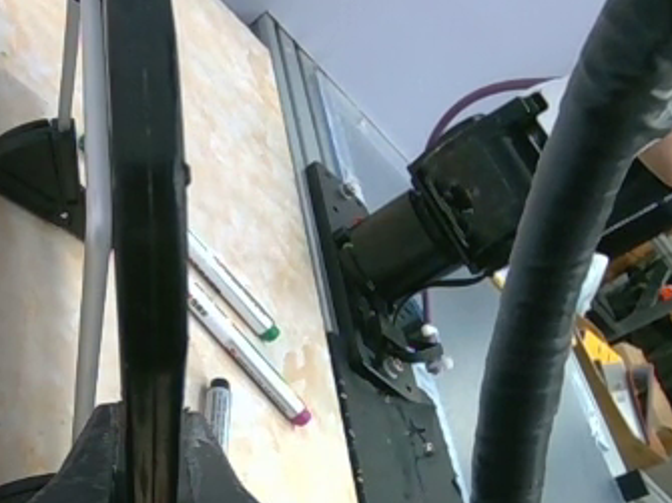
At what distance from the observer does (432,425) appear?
582mm

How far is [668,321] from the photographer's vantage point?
4426 millimetres

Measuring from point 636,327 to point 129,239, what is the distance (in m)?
4.603

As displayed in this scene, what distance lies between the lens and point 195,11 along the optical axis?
2.163 feet

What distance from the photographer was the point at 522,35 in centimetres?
89.6

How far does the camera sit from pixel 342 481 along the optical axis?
44.4cm

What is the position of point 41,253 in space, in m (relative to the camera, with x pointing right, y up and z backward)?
(-0.116, 0.000, -0.327)

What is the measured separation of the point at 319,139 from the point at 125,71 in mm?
678

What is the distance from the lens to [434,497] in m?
0.519

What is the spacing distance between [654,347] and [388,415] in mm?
4176

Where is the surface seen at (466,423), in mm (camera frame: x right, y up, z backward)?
(90, -125, -650)

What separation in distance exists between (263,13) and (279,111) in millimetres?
164

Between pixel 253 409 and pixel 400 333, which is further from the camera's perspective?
pixel 400 333

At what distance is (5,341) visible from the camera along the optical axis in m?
0.283

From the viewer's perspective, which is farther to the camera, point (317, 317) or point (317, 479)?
point (317, 317)

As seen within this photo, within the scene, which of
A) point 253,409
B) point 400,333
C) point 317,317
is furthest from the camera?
point 400,333

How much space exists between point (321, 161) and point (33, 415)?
0.462 metres

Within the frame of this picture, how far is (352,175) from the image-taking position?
29.67 inches

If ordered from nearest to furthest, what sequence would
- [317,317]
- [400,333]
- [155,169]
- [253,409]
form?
[155,169] < [253,409] < [317,317] < [400,333]

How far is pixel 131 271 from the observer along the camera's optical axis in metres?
0.068

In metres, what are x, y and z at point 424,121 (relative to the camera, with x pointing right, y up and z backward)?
(0.083, 0.133, -0.944)

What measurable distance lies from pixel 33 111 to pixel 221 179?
15.9 centimetres
